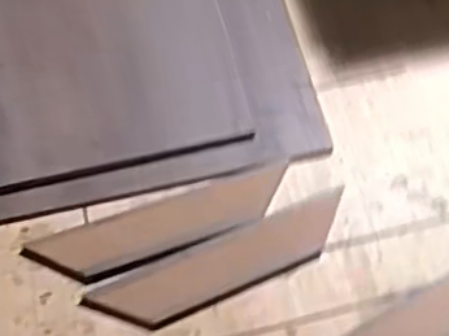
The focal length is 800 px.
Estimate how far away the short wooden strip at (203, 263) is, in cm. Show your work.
Opposite edges: (81, 304), (342, 194)
Actual span ≈ 22.5 cm
Apparent span = √((342 − 81)² + (304 − 194)²) = 283 px
Distance from the camera = focal length × actual span / apparent span = 800 × 22.5 / 283 = 63.6 cm
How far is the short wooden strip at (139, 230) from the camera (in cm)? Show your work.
Opposite edges: (22, 255), (287, 167)
Actual span ≈ 22.8 cm
Apparent span = √((287 − 22)² + (255 − 167)²) = 279 px
Distance from the camera = focal length × actual span / apparent span = 800 × 22.8 / 279 = 65.4 cm
